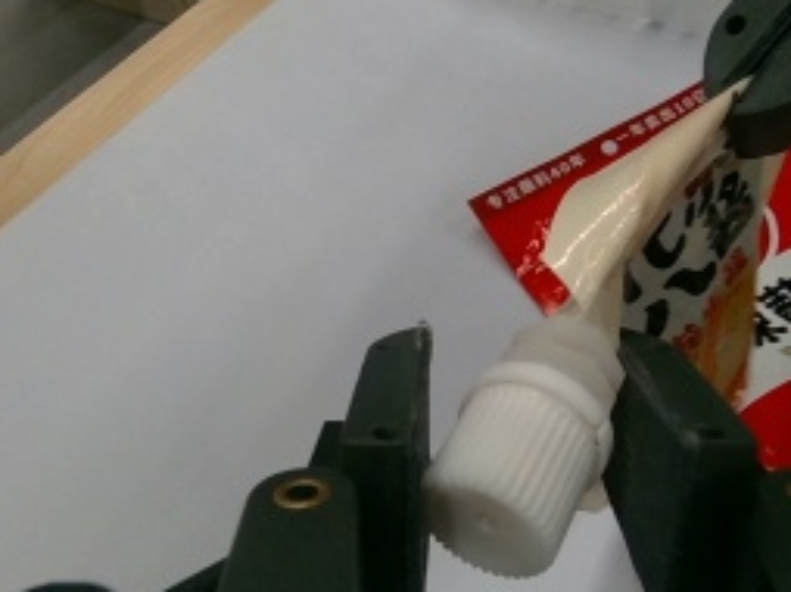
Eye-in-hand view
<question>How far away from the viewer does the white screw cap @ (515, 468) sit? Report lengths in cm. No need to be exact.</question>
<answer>8</answer>
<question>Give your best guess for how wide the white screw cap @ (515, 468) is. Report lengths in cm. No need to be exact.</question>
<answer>2</answer>
